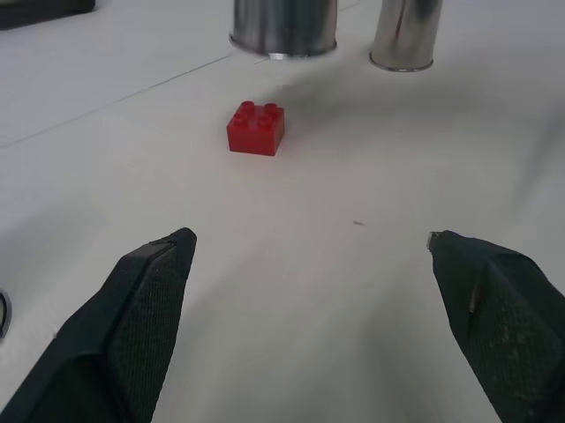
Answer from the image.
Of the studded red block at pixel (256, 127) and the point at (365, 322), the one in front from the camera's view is the point at (365, 322).
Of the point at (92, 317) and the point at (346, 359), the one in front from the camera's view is the point at (92, 317).
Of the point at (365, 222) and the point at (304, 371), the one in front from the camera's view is the point at (304, 371).
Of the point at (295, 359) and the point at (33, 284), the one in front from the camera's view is the point at (295, 359).
